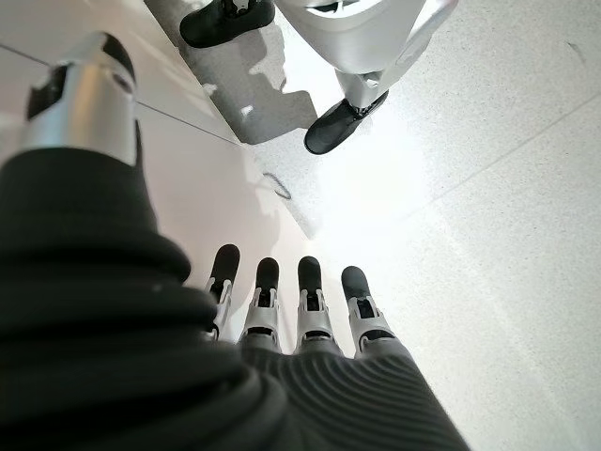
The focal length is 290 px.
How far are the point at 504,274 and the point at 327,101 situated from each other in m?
0.47

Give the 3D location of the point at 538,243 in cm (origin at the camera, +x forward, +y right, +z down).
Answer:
(56.8, 48.1, 6.8)

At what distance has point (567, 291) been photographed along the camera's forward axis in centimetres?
57.7

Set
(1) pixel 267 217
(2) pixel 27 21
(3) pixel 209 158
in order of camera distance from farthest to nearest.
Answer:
(1) pixel 267 217 → (3) pixel 209 158 → (2) pixel 27 21

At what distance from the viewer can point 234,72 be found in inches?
22.16

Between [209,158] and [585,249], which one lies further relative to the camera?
[585,249]

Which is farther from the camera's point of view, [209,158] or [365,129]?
[365,129]

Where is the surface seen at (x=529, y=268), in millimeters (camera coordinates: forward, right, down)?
(575, 469, 115)

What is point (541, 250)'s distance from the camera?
569 mm

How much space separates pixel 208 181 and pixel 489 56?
0.57 m

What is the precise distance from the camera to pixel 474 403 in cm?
57.3

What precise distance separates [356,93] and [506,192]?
0.40m

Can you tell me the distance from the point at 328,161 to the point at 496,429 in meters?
0.60

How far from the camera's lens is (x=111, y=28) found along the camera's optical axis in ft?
0.78

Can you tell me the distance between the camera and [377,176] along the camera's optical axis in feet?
1.85

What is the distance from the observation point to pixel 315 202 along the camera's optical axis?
1.895 feet

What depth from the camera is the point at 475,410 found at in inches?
22.53

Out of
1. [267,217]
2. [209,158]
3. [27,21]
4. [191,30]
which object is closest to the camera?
[27,21]

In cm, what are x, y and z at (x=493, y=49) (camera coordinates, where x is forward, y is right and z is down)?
(52.6, 36.7, -27.4)

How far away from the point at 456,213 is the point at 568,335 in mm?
327

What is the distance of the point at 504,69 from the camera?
1.737ft

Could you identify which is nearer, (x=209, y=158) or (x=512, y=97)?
(x=209, y=158)

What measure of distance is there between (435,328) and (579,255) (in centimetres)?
29.9
